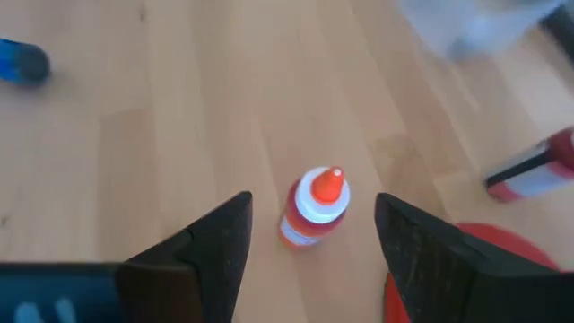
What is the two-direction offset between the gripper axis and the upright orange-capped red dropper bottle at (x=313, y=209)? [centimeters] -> It's 0.3 centimeters right and 2.1 centimeters down in the gripper's frame.
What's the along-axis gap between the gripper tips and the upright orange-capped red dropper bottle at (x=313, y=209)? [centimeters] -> About 3.6 centimeters, forward only.
